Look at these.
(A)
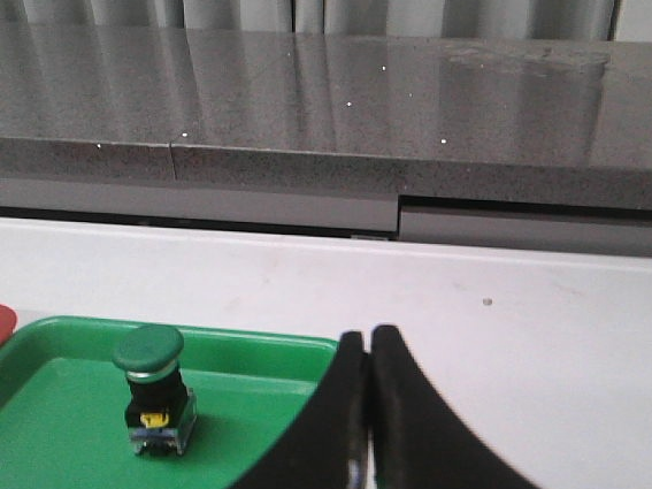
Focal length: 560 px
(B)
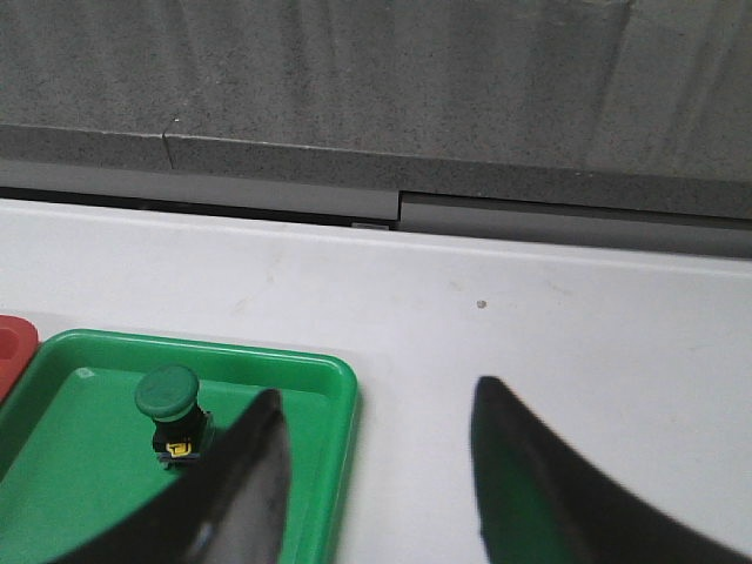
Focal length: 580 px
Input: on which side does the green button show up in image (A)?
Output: left
